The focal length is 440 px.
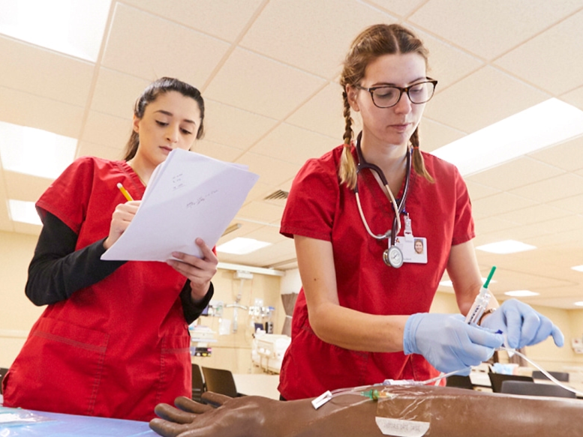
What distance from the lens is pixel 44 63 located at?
2.83 m

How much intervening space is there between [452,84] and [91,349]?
102 inches

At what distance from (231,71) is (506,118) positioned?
199 centimetres

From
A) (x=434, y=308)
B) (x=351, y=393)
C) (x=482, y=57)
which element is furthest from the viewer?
(x=434, y=308)

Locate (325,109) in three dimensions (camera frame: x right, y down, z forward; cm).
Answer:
(24, -79, 314)

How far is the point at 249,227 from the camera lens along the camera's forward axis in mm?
6347

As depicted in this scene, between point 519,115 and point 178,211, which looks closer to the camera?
point 178,211

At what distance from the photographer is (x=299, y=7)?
224 centimetres

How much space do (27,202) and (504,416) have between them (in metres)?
6.38

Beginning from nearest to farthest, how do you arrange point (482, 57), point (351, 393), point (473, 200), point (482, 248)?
point (351, 393), point (482, 57), point (473, 200), point (482, 248)

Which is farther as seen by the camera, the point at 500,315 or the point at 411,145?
the point at 411,145

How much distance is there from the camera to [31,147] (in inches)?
166

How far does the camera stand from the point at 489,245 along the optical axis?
20.8 feet

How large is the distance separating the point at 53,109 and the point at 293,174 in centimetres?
214

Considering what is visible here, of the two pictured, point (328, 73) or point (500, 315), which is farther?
point (328, 73)

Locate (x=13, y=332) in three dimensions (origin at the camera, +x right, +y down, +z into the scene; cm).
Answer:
(-449, 184, 701)

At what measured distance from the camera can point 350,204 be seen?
1086mm

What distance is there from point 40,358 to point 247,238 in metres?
6.14

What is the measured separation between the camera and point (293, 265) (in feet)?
28.6

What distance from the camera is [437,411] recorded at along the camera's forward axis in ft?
2.18

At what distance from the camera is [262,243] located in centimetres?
730

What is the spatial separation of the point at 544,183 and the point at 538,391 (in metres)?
2.06

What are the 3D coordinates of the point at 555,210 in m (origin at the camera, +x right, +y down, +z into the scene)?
(2.86, -0.09, 4.72)
